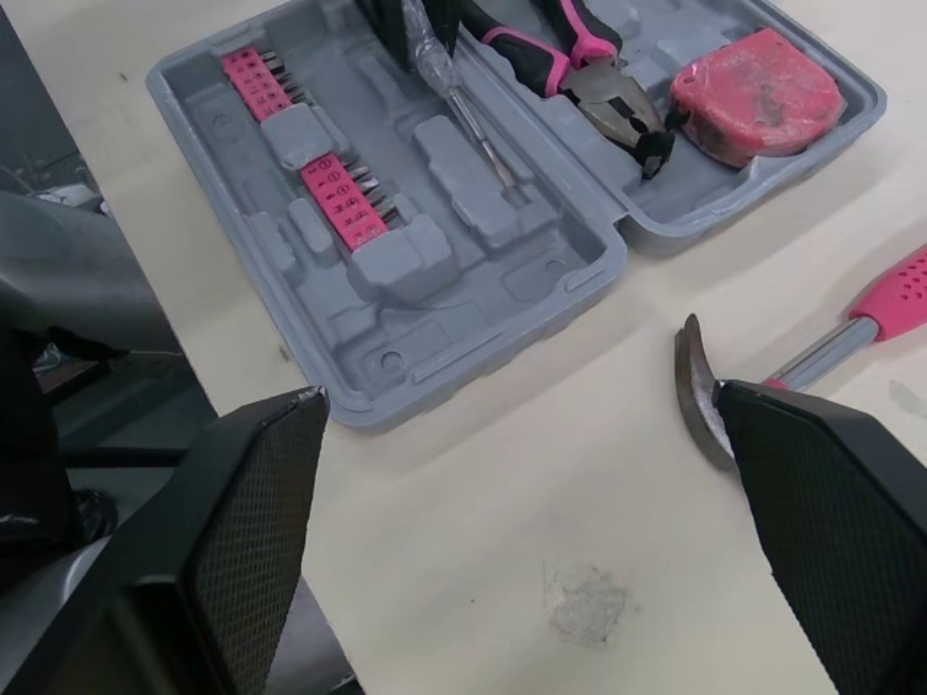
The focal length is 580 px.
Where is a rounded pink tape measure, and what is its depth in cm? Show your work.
Location: (753, 94)
Edge pixels: (689, 137), (822, 66)
Size in the image = sqrt((822 - 689)^2 + (137 - 66)^2) = 151 px
Real size: about 6.0 cm
Depth = focal length * real size / size in the image = 580 * 6.0 / 151 = 23.0 cm
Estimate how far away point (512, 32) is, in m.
0.252
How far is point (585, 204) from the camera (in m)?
0.210
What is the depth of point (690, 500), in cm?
19.0
